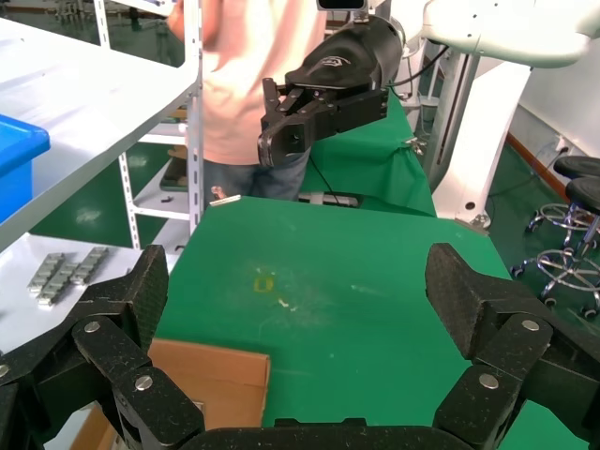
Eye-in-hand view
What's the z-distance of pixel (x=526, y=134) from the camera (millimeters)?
3860 millimeters
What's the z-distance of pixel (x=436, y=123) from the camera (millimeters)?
2074 millimeters
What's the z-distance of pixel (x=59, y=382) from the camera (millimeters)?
90 millimeters
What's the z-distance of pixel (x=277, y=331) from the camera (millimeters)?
616 millimeters
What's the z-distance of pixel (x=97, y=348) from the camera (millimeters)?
92 millimeters
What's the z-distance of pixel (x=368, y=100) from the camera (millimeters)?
361 millimeters
